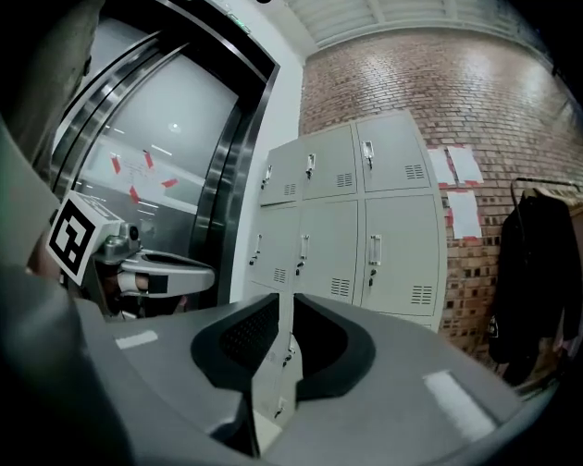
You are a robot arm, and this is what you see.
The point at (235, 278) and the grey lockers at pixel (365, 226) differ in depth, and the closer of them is the grey lockers at pixel (365, 226).
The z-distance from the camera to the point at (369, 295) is 440 millimetres.
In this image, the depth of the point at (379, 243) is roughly 455 millimetres.
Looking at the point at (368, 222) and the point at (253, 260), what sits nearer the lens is the point at (368, 222).
